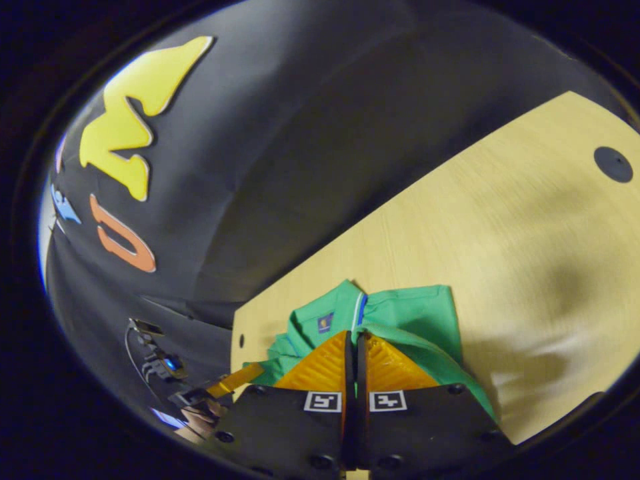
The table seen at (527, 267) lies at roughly 11.1 centimeters from the camera.
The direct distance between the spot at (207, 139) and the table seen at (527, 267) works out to 38.5 centimeters.
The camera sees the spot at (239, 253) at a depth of 43.1 centimeters.
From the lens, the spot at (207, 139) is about 22.9 centimeters away.
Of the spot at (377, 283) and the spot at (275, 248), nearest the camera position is the spot at (377, 283).
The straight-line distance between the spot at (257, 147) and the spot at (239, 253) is 26.3 centimeters.
